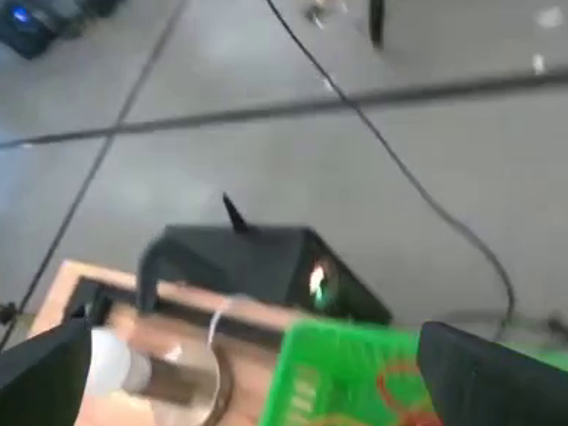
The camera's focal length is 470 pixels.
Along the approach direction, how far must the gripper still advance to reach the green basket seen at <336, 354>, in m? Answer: Still 0.093m.
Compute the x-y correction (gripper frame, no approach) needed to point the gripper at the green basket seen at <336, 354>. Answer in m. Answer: It's 0.043m right and 0.062m down.
